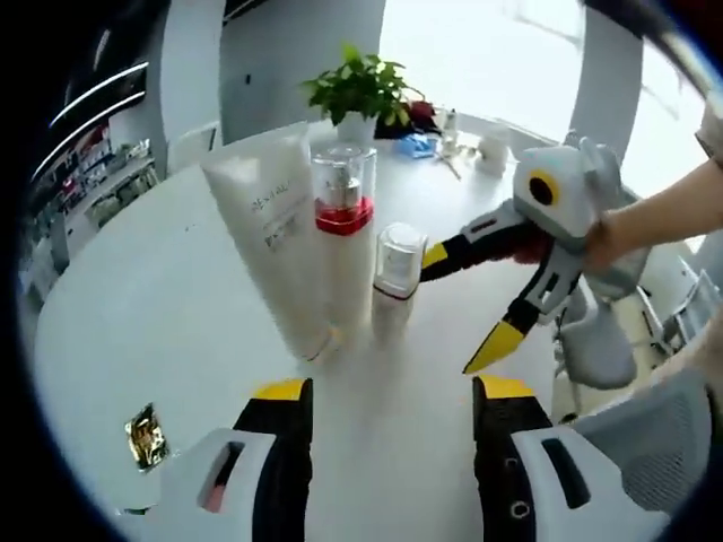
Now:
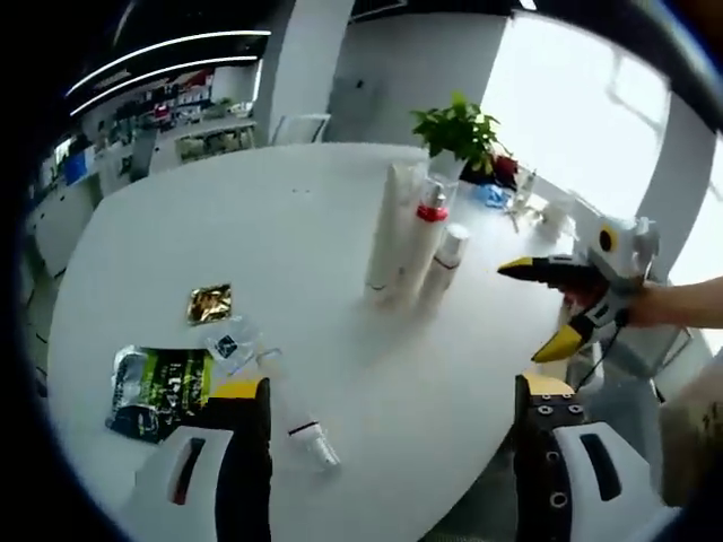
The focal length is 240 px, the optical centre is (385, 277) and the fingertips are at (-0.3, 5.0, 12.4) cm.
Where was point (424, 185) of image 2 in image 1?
[317, 170]
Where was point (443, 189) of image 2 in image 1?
[353, 168]
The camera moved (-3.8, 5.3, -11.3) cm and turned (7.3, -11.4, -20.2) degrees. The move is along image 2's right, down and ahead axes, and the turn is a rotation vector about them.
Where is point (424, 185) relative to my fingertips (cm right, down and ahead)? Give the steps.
Same point in image 1: (317, 170)
Lens distortion: too large to triangulate
Depth ≈ 23.7 cm
Right of the camera ≈ 4.1 cm
Down from the camera ≈ -9.7 cm
From the fingertips = (right, down, depth) - fingertips = (4.1, -9.7, 23.7) - (-0.3, 5.0, 12.4) = (4.4, -14.7, 11.3) cm
If I closed now, would that point be between the fingertips? no
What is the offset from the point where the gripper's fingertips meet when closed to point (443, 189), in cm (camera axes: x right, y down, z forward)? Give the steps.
Same point in image 1: (353, 168)
Lens distortion: too large to triangulate
Depth ≈ 24.8 cm
Right of the camera ≈ 6.5 cm
Down from the camera ≈ -9.8 cm
From the fingertips = (right, down, depth) - fingertips = (6.5, -9.8, 24.8) - (-0.3, 5.0, 12.4) = (6.8, -14.8, 12.4) cm
If I closed now, would that point be between the fingertips? no
